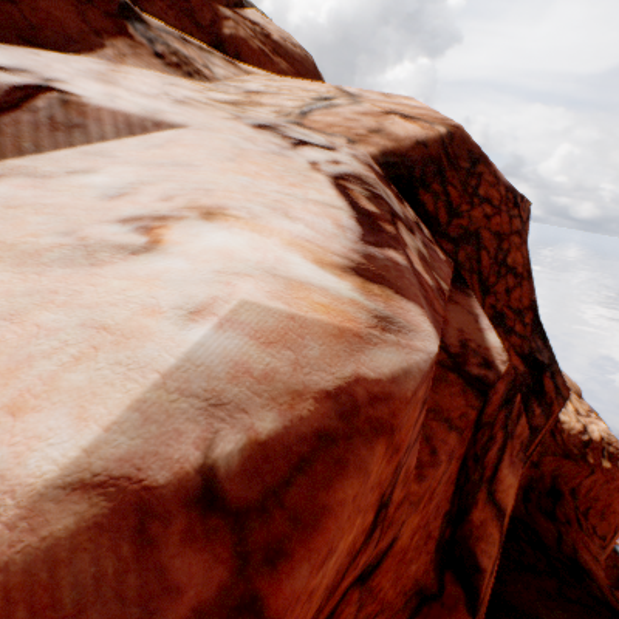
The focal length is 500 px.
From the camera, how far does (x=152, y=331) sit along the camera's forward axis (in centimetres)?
258

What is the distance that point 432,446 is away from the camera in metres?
5.03

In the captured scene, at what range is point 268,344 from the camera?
2694mm

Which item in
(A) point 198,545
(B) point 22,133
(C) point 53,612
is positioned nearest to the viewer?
(C) point 53,612

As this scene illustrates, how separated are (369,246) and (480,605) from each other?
5006mm

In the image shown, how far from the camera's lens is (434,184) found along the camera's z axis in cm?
789

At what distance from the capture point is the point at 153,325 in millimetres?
2623

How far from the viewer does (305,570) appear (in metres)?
2.24

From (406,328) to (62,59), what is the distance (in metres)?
6.54

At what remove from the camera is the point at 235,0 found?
21.7m

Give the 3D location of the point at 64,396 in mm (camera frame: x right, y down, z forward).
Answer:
(-1109, 389, 2252)

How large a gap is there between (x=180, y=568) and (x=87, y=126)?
16.8 ft

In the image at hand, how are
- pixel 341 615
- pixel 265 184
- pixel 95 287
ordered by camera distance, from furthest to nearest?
pixel 265 184
pixel 341 615
pixel 95 287

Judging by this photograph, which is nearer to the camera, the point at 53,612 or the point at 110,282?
the point at 53,612

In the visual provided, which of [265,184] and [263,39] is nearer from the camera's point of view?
[265,184]

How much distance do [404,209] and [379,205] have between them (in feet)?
4.47

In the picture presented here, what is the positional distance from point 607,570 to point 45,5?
107ft

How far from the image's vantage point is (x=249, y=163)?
525 centimetres

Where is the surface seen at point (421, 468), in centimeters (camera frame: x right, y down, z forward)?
(107, 150, 482)

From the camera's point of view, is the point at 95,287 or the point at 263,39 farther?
the point at 263,39

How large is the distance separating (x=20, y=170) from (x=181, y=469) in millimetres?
3972

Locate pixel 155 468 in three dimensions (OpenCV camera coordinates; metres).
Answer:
(-0.65, 0.66, 2.11)

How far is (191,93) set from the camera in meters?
7.80
